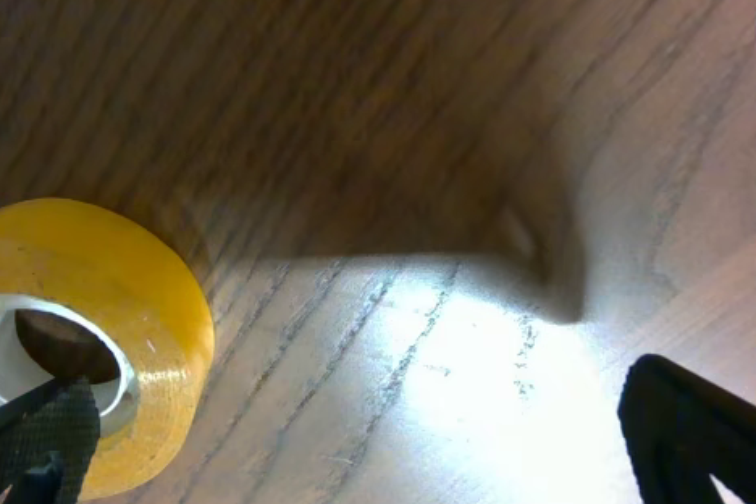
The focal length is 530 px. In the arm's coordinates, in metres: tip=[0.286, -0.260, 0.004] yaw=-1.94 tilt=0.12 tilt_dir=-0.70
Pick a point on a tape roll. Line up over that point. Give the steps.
Tape roll: pixel (52, 257)
Going straight down, the gripper lands at: (332, 363)
Offset right in the picture ≈ -0.045 m
Offset up in the picture ≈ 0.031 m
Picture right, in the arm's axes = (cos(yaw), sin(yaw)) = (cos(-1.94), sin(-1.94)) = (-0.361, -0.933)
Picture up, in the arm's axes = (-sin(yaw), cos(yaw)) = (0.933, -0.361)
Move = offset right · picture right + offset up · picture up = -0.045 · (-0.361, -0.933) + 0.031 · (0.933, -0.361) = (0.045, 0.031) m
Goal = tip + move = (0.286, -0.260) + (0.045, 0.031) = (0.331, -0.229) m
Distance to move = √(0.045² + 0.031²) = 0.055 m
Lined up before the move (within 0.02 m)? 0.055 ≥ 0.02, so no
